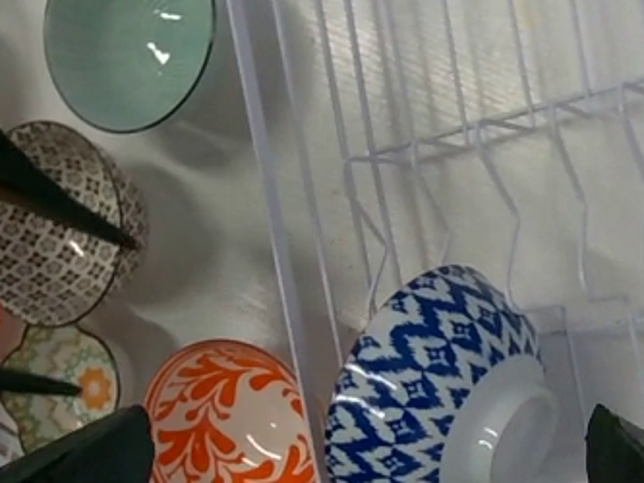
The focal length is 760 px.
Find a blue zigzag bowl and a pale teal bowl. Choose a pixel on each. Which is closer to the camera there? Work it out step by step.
Blue zigzag bowl: at (443, 408), depth: about 28.7 cm
Pale teal bowl: at (130, 31), depth: about 44.1 cm
Compare the depths: 28.7 < 44.1
Closer: blue zigzag bowl
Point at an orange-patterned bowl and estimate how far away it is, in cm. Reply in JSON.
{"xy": [233, 466], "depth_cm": 44.8}
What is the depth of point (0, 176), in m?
0.28
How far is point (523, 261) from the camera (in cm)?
39.4
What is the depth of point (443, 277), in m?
0.31
